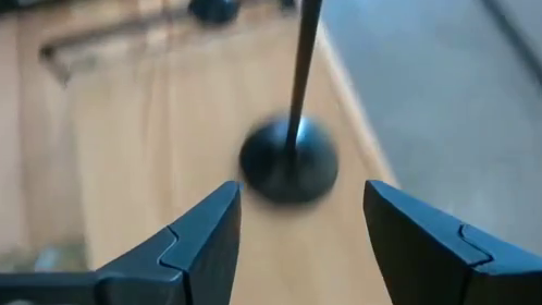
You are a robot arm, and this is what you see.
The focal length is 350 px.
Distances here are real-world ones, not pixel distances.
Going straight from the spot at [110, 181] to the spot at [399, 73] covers 1.39 metres.
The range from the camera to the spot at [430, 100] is 1.38 metres.
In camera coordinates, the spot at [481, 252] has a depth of 0.06 metres.
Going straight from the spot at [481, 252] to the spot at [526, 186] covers 1.47 metres.
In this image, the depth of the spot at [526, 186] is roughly 1.24 metres.
